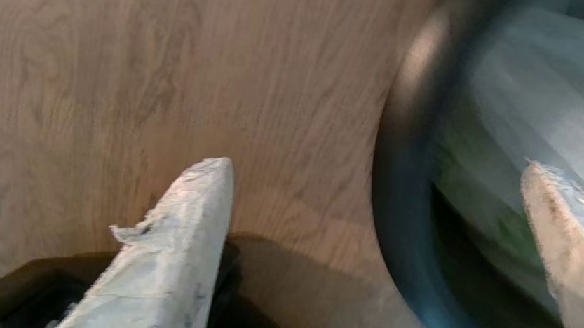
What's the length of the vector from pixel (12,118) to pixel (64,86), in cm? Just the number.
9.3
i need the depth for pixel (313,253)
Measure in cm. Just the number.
55.5
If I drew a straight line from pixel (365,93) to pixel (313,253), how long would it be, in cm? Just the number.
20.7
